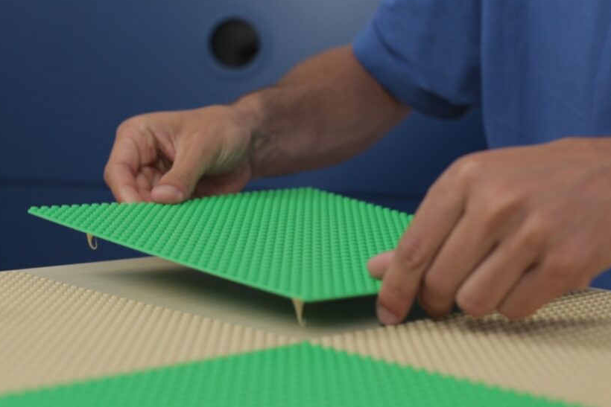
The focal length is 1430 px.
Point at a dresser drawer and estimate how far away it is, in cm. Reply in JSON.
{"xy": [130, 60], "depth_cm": 199.3}
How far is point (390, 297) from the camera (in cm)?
101.3
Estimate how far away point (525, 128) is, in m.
1.55
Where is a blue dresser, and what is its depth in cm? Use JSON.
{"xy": [145, 64], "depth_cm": 198.9}
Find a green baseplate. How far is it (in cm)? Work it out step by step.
Position in the image: (254, 236)
Edge pixels: (28, 212), (394, 245)
Span in the image = √((394 - 28)² + (245 - 212)²) = 367 px
Physical span ≈ 28.9 cm
Distance = focal length × physical span / span in the image = 1430 × 28.9 / 367 = 112.6 cm
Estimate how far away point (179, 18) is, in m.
1.97
